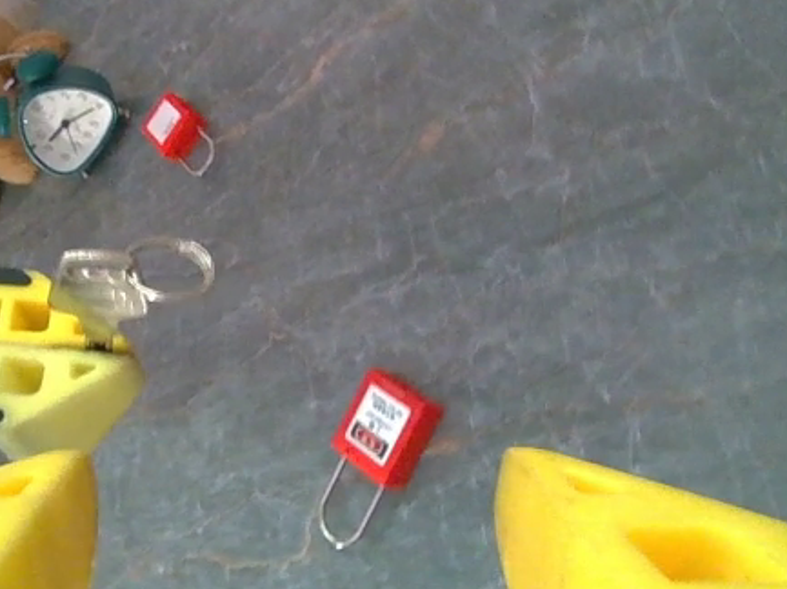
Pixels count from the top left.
Splitting the photo down the middle, which half would be safe to throw away if the alarm clock located at (62,111) is needed, right or left? Answer in JSON.

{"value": "right"}

Once the photo is flipped top to bottom, which side of the frame holds the alarm clock located at (62,111), left or right? Answer in JSON.

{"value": "left"}

